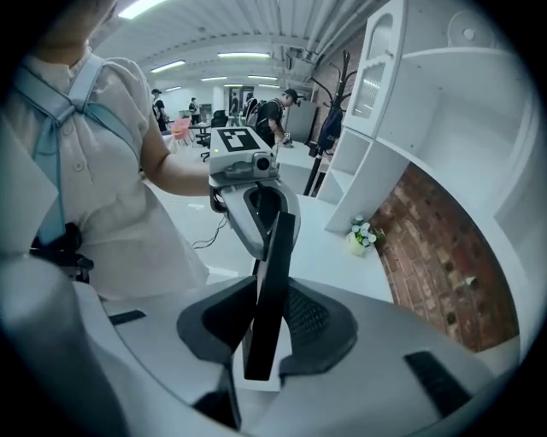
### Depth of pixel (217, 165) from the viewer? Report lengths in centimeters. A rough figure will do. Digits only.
16

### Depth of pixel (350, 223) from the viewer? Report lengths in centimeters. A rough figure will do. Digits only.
64

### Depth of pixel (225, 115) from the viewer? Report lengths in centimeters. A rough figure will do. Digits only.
222

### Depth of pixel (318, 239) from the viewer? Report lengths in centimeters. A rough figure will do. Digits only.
66

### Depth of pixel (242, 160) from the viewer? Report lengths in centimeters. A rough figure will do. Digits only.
17

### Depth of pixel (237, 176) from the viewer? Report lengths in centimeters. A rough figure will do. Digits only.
17

